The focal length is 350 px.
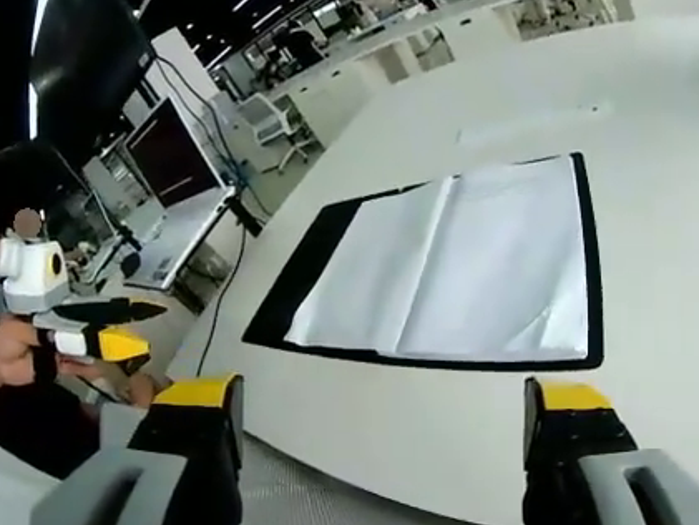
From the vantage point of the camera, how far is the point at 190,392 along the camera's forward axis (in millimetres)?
130

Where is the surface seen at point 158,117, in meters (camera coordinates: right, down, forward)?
(-0.414, -0.296, 0.620)

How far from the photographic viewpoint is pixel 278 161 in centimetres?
355.8

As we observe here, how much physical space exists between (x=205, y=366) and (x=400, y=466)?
0.395 m

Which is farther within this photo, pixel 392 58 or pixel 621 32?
pixel 392 58

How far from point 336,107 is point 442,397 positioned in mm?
2859

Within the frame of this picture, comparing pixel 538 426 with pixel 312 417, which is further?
pixel 312 417

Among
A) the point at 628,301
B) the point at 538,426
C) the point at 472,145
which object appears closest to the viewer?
the point at 538,426

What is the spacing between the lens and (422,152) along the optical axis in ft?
2.148

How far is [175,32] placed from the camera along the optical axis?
3.597 m

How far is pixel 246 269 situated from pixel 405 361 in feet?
1.494

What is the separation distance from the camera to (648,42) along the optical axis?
47.8cm

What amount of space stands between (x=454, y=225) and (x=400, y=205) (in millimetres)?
134

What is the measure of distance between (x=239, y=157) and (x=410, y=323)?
3.794m

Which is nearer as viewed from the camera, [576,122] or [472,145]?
[576,122]

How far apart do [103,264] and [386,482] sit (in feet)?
5.164

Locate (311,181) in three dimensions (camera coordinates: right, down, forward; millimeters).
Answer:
(-97, -200, 858)

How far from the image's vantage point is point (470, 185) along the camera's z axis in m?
0.469

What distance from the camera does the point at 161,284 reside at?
580mm

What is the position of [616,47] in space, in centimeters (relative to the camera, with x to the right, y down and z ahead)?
(63.9, -50.5, 53.7)

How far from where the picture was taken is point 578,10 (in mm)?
2577

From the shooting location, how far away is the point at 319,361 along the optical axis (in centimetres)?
41.4

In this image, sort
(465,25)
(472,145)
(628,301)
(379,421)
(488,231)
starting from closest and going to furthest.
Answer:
1. (628,301)
2. (379,421)
3. (488,231)
4. (472,145)
5. (465,25)
